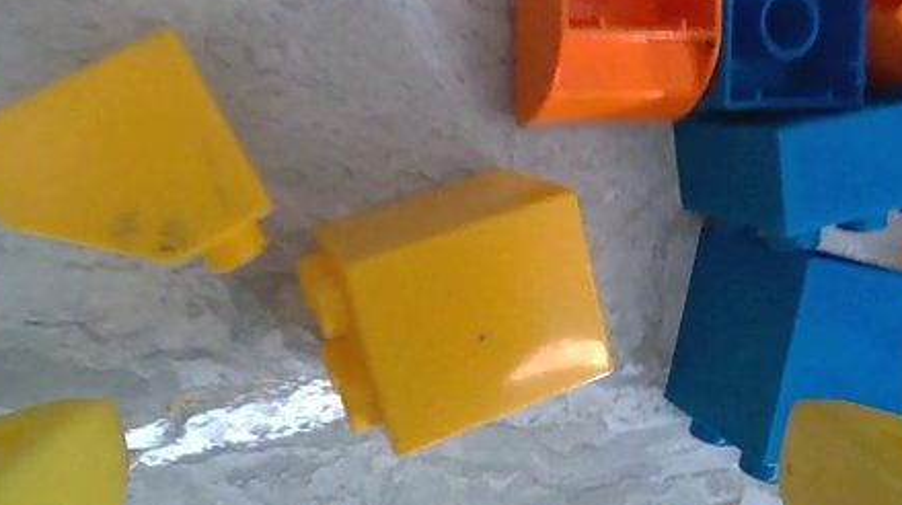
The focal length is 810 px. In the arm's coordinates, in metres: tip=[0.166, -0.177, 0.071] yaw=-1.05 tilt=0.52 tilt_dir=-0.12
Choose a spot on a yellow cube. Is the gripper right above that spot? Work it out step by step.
Yellow cube: pixel (453, 296)
Spot straight below the gripper: (391, 371)
Gap right in the image ≈ 0.010 m
Gap up in the image ≈ 0.011 m
Image right, in the arm's axes = (cos(yaw), sin(yaw)) = (cos(-1.05), sin(-1.05)) = (0.498, -0.867)
Image up, in the arm's axes = (-sin(yaw), cos(yaw)) = (0.867, 0.498)
Move = gap right * image right + gap up * image up = 0.010 * (0.498, -0.867) + 0.011 * (0.867, 0.498) = (0.015, -0.003) m
Goal = tip + move = (0.166, -0.177) + (0.015, -0.003) = (0.181, -0.180) m
Distance to move = sqrt(0.015^2 + (-0.003)^2) = 0.015 m
Lined up (within 0.02 m)? 0.015 < 0.02, so yes
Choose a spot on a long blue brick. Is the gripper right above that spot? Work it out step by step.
Long blue brick: pixel (785, 177)
Spot straight below the gripper: (391, 371)
Gap right in the image ≈ 0.070 m
Gap up in the image ≈ 0.026 m
Image right, in the arm's axes = (cos(yaw), sin(yaw)) = (cos(-1.05), sin(-1.05)) = (0.498, -0.867)
Image up, in the arm's axes = (-sin(yaw), cos(yaw)) = (0.867, 0.498)
Move = gap right * image right + gap up * image up = 0.070 * (0.498, -0.867) + 0.026 * (0.867, 0.498) = (0.057, -0.048) m
Goal = tip + move = (0.166, -0.177) + (0.057, -0.048) = (0.223, -0.225) m
Distance to move = sqrt(0.057^2 + (-0.048)^2) = 0.075 m
Lined up (within 0.02 m)? 0.075 >= 0.02, so no
